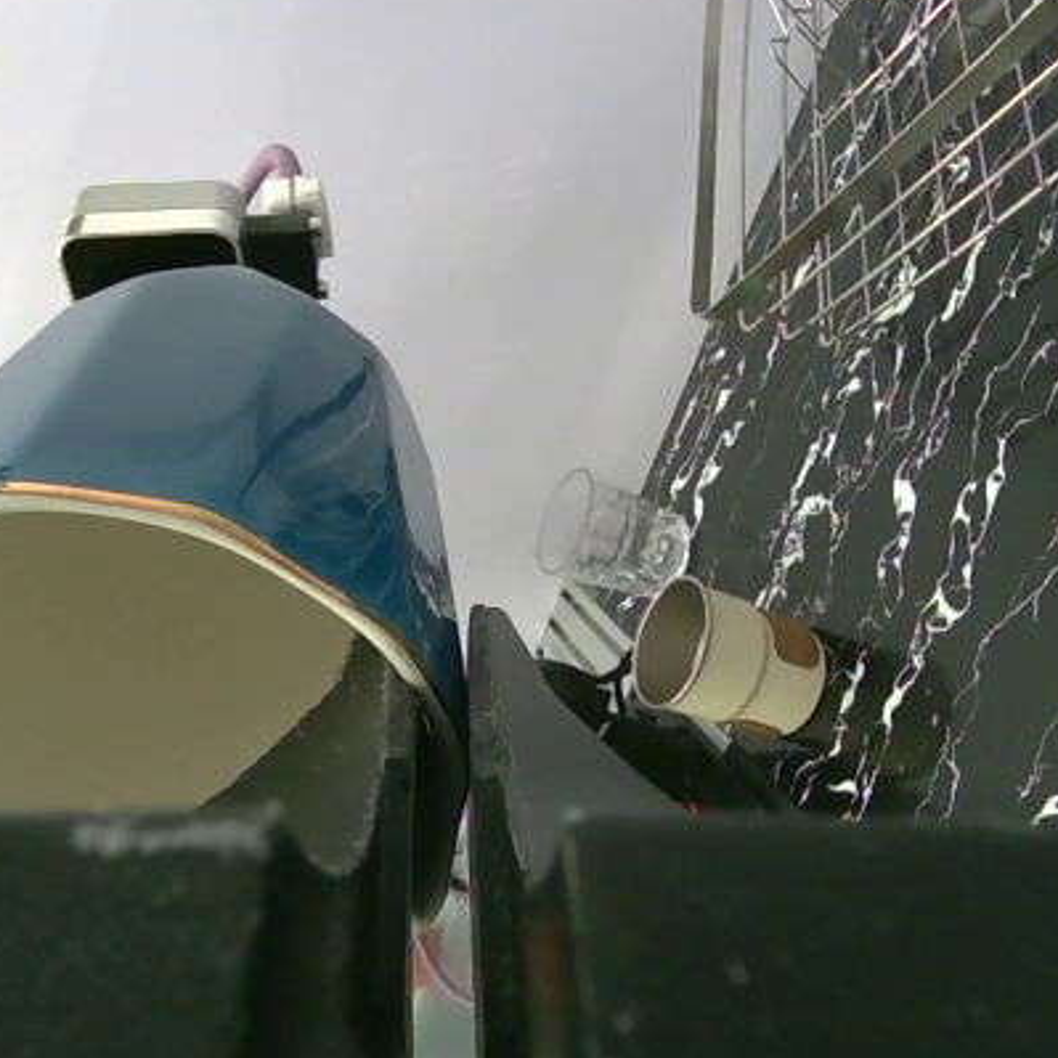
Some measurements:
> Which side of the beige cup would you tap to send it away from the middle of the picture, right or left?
left
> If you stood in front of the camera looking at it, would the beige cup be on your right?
no
